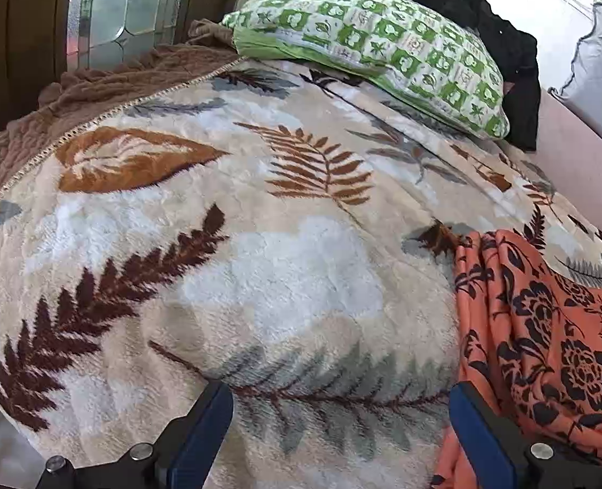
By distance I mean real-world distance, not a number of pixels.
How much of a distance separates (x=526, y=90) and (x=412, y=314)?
0.63m

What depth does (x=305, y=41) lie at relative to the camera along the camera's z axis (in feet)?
1.47

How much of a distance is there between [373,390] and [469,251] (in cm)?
16.0

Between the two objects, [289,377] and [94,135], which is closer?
[289,377]

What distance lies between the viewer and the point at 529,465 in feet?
0.17

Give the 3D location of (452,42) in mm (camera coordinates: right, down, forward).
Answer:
(237, -358, 433)

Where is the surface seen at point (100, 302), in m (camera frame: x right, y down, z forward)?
(-0.122, 0.029, 0.167)

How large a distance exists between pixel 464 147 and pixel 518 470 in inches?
22.47

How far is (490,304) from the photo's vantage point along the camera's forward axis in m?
0.21

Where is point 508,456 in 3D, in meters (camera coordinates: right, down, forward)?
(0.052, 0.052, 0.056)

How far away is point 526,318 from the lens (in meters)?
0.18

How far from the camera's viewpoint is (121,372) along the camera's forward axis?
0.15m

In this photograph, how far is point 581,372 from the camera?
167 mm

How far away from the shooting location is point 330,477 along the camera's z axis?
0.13 metres

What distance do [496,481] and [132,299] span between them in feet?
0.64

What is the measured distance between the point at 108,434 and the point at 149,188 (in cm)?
17.8

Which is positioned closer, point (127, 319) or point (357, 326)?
point (127, 319)

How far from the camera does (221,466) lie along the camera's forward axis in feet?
0.42

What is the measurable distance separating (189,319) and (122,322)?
40 mm

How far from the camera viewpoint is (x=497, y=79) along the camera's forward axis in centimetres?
44.1

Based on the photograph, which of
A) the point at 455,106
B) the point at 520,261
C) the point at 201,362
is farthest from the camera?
the point at 455,106

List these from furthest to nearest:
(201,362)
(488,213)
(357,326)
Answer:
(488,213) > (357,326) > (201,362)

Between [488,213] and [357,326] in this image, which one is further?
[488,213]
